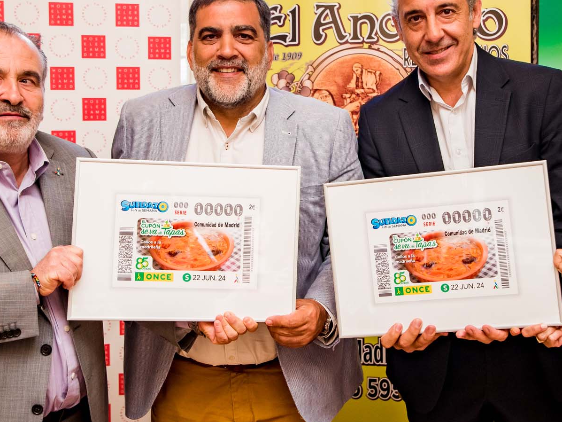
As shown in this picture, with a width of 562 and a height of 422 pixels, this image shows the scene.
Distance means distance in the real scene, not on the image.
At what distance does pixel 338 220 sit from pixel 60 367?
2.72 feet

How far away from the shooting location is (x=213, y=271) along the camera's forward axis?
74.8 inches

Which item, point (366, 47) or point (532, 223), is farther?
point (366, 47)

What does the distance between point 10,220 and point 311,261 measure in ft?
2.78

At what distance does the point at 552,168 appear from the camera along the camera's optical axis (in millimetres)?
1983

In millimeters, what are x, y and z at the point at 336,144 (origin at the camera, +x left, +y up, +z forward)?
(-170, 204, 2190)

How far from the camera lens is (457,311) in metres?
1.86

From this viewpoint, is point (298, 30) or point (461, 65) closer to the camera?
point (461, 65)

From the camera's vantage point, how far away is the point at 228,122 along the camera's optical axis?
224 cm

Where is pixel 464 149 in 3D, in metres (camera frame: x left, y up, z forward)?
(-0.53, 0.18, 2.07)

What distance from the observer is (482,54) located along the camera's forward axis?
209 centimetres

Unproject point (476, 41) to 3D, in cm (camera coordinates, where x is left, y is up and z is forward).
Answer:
(-85, 74, 309)

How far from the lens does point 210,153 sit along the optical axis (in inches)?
87.6

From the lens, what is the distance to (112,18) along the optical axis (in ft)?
10.0

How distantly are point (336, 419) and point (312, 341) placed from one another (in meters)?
1.35

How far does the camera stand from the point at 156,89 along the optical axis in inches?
124

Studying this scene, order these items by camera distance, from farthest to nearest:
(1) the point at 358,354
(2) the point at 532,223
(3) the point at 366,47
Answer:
(3) the point at 366,47, (1) the point at 358,354, (2) the point at 532,223

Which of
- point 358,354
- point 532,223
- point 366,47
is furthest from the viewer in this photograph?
point 366,47

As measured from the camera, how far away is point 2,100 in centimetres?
188

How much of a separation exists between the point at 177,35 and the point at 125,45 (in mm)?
228

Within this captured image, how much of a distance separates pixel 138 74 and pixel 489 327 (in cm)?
190

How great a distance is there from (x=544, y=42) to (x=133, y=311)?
2119mm
